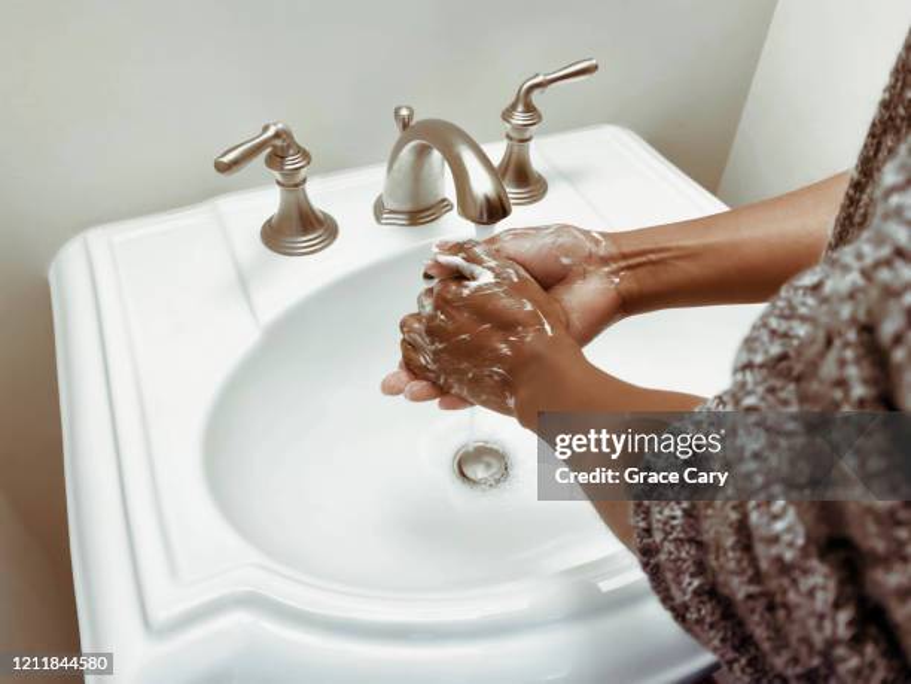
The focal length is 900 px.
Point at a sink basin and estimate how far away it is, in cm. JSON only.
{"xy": [375, 459], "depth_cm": 71.7}
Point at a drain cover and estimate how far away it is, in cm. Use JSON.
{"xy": [481, 464], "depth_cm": 73.9}
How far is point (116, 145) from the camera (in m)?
0.710
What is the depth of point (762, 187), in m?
0.957
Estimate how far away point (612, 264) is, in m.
0.712
